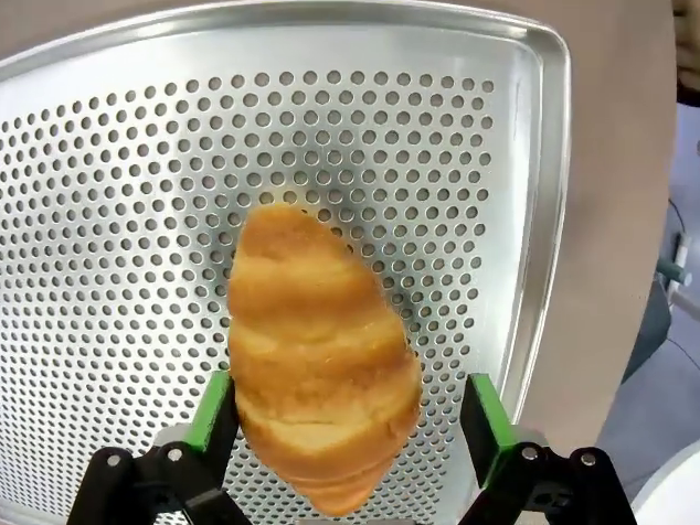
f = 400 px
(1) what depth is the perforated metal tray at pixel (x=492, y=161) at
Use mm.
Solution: 142 mm.
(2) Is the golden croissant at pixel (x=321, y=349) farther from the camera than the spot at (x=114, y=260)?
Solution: No.
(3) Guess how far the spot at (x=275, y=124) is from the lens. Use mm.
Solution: 130 mm.
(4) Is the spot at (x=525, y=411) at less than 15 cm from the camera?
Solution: No.
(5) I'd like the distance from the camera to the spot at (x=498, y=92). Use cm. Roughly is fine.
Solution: 13 cm.
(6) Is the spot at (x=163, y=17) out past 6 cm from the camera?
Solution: Yes.
